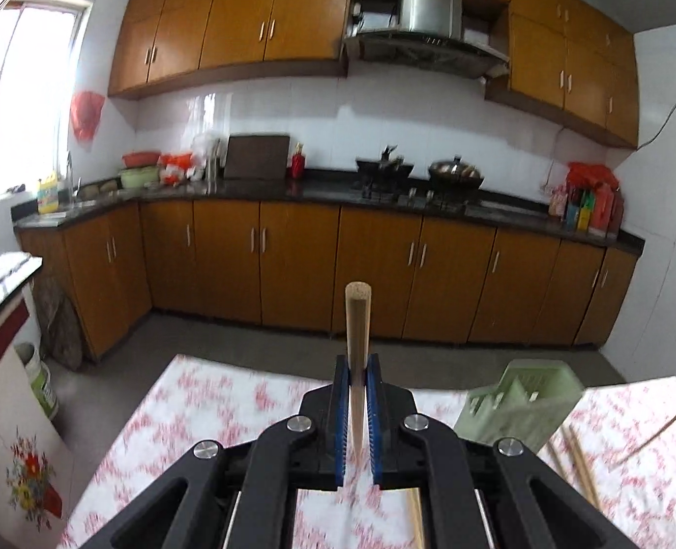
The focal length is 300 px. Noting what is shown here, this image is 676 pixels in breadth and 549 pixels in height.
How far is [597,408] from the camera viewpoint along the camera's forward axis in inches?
14.36

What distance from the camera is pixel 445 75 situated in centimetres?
152.8

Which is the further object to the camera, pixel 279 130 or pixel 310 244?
pixel 279 130

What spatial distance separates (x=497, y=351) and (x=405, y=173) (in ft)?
3.754

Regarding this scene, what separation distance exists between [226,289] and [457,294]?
3.970 ft

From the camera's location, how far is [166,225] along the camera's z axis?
4.717 feet

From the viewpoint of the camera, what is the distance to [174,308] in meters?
1.652

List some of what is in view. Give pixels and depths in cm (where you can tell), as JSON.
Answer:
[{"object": "red-and-white floral tablecloth", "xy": [202, 411], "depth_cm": 36.1}, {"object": "pale wooden chopstick", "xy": [358, 323]}]

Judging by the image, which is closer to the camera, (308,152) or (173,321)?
(173,321)

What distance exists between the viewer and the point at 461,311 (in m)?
1.487

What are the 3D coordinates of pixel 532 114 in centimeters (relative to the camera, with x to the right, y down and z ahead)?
(127.7, -110.3, 151.6)

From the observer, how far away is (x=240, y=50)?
1.256 metres

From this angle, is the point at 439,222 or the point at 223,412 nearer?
the point at 223,412

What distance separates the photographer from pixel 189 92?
169.0cm

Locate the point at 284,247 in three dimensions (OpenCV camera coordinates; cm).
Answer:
(-25.4, -13.0, 143.6)

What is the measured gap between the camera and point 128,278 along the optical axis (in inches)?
54.59

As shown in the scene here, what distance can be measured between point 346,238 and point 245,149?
3.179 ft

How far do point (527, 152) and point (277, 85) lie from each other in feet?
5.595
